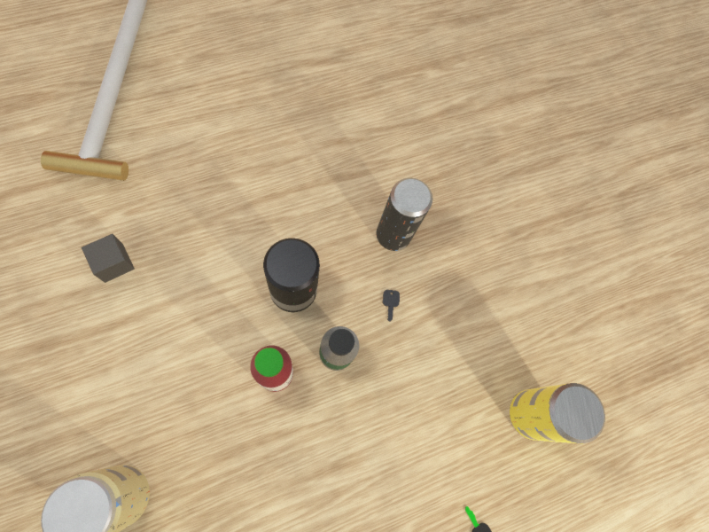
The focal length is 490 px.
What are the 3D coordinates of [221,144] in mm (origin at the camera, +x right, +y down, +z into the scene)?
(-203, -184, 745)

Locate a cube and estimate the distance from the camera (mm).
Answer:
[107,258], 633 mm

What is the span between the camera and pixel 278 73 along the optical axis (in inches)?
31.30

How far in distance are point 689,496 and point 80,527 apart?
2.427ft

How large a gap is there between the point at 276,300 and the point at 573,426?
384 mm

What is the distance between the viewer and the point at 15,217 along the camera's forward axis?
26.76 inches

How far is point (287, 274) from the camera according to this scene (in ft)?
1.862

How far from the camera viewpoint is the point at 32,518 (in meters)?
0.573

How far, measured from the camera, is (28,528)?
570 millimetres

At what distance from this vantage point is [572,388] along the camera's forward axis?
0.560 meters

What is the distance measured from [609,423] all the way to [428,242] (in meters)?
0.353

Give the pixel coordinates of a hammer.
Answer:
(103,109)

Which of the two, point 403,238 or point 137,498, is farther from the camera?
point 403,238

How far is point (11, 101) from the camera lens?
0.733 metres

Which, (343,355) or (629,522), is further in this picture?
(629,522)

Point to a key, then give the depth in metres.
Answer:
[391, 301], 0.693 metres

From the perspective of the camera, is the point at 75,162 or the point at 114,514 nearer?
the point at 114,514

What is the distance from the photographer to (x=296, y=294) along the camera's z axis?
584 millimetres

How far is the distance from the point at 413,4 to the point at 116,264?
2.168ft

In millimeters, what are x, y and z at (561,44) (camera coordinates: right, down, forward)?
(369, -394, 873)

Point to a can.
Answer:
(403, 213)
